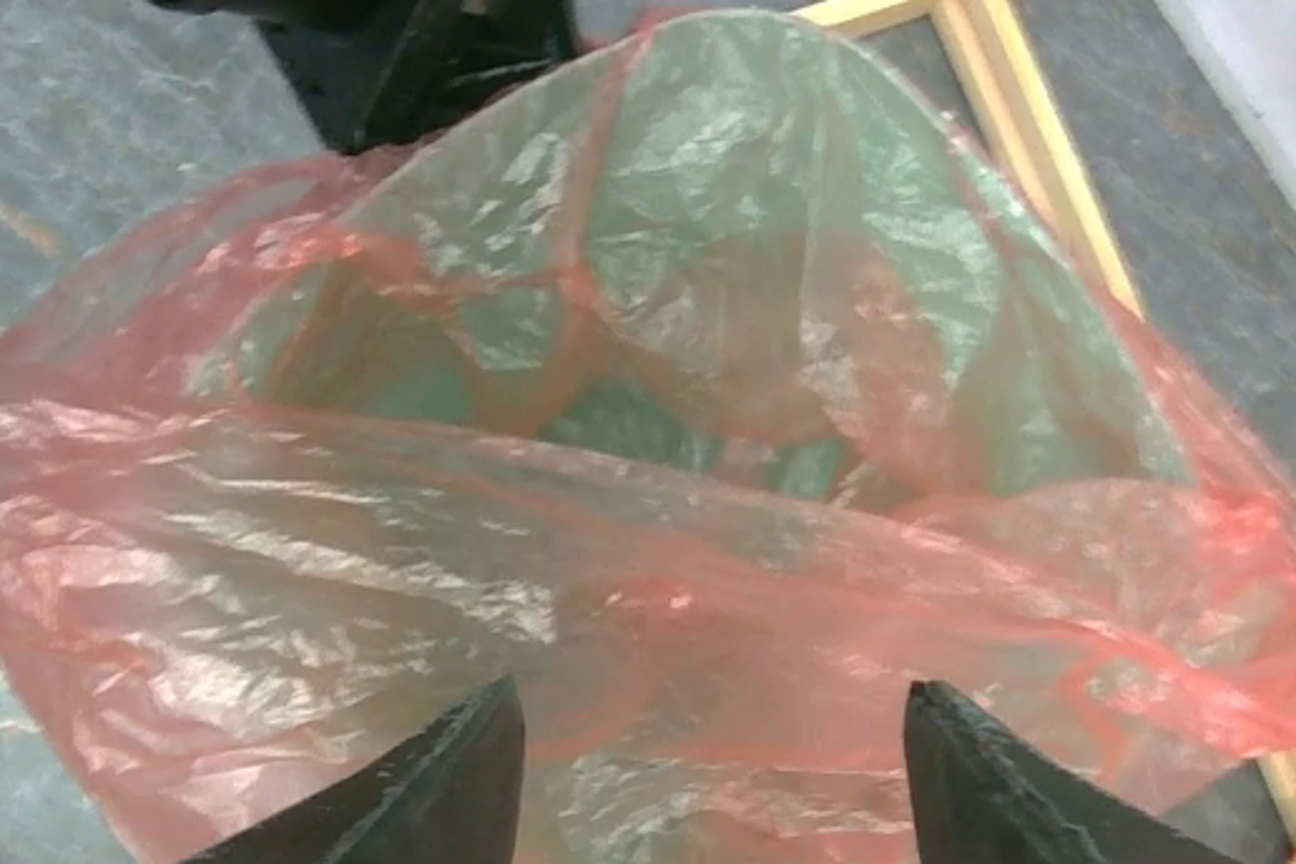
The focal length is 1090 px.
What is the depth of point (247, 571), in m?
0.175
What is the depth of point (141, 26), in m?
0.463
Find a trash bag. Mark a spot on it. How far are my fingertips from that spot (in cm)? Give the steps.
Where the fingertips would meet: pixel (711, 703), depth ≈ 15.0 cm
Trash bag: pixel (636, 403), depth ≈ 29.4 cm
Forward = object depth - fingertip depth = 29.4 - 15.0 = 14.4 cm
Right of the fingertips ≈ -2.2 cm
Down from the fingertips ≈ -6.5 cm
Total distance = sqrt(forward^2 + right^2 + down^2) = sqrt(14.4^2 + (-2.2)^2 + (-6.5)^2) = 16.0 cm
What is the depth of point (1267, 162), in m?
0.601
